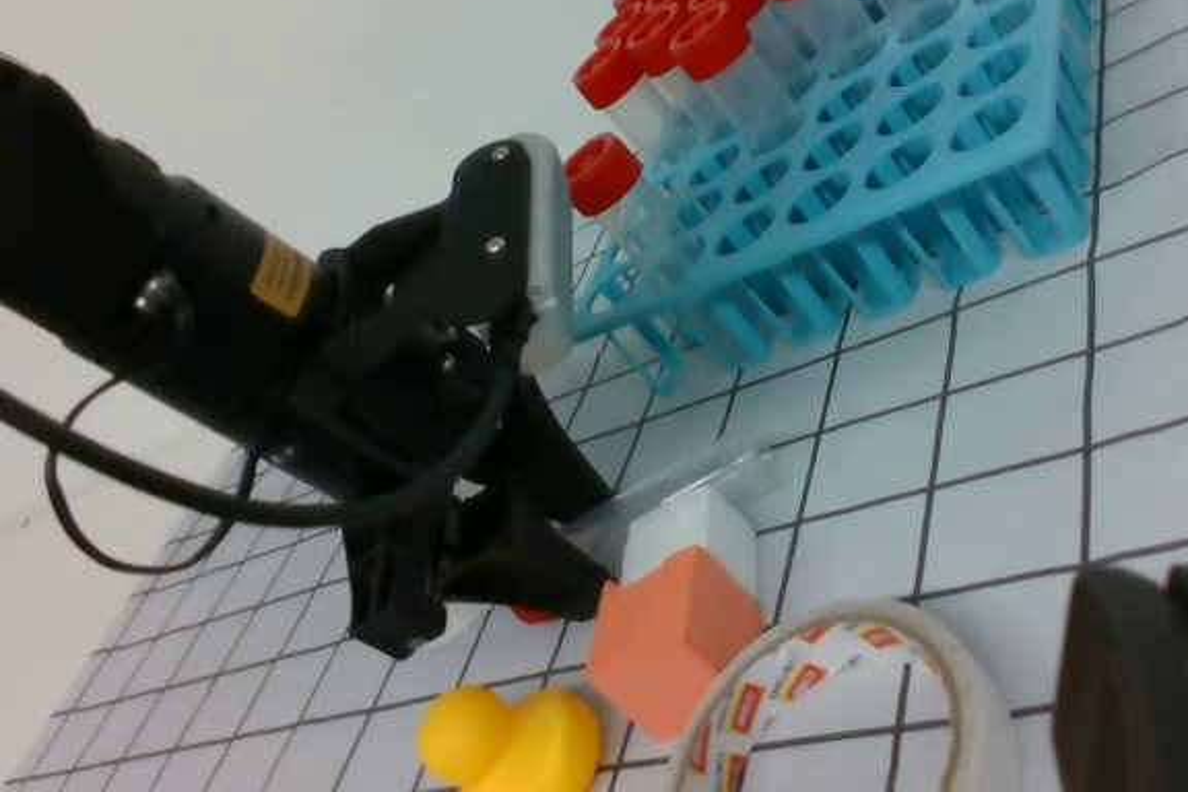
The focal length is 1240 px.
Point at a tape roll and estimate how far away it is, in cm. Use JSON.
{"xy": [795, 658], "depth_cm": 33.5}
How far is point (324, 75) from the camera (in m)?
0.780
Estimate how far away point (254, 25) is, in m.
0.766
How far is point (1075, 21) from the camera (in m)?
0.460
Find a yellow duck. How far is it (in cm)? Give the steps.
Position in the image: (479, 741)
Endpoints: (419, 739), (601, 739)
Size in pixels = 601 − 419 = 182 px
Actual size ≈ 5.3 cm
Depth = focal length × actual size / size in pixels = 1240 × 5.3 / 182 = 36.1 cm
